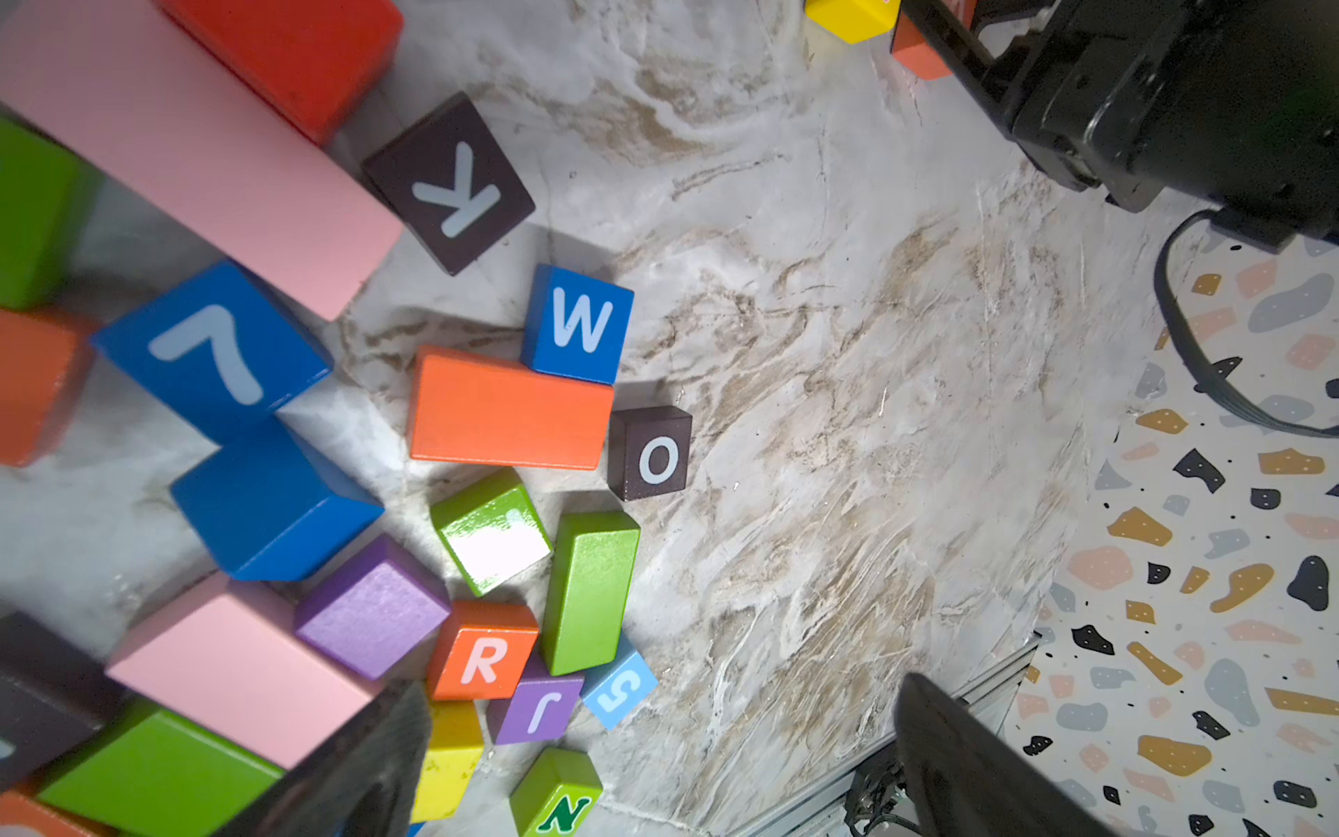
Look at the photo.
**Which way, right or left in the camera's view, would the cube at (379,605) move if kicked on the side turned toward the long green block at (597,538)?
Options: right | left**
left

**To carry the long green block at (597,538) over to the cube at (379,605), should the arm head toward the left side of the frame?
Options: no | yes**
yes

